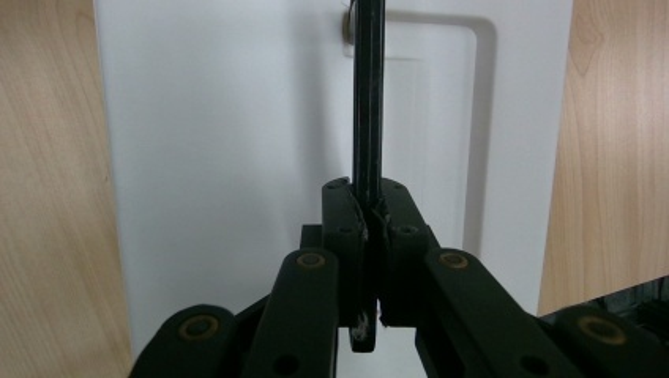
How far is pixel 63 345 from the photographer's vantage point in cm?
19.9

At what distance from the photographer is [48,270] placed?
0.624 feet

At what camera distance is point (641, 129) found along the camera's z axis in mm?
240

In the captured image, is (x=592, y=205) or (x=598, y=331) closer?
(x=598, y=331)

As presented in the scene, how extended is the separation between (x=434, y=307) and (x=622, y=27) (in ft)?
0.860

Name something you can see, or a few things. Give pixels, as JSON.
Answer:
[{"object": "handle", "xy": [366, 95]}, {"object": "lid", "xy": [227, 158]}]

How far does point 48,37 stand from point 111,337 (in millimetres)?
169

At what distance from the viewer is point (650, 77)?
23.4 cm

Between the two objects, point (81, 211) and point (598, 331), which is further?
point (81, 211)

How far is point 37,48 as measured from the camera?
0.170 metres

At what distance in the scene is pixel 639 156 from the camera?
24.4 cm

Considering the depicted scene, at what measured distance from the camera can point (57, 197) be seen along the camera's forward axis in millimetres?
184

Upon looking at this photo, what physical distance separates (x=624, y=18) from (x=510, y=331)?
26.8cm

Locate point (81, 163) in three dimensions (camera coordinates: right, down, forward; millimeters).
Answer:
(-136, -14, 183)

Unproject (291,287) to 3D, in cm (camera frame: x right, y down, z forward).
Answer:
(-0.8, 1.9, 6.5)

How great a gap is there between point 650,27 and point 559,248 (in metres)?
0.158

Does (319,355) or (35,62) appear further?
(35,62)

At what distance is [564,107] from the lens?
8.92 inches
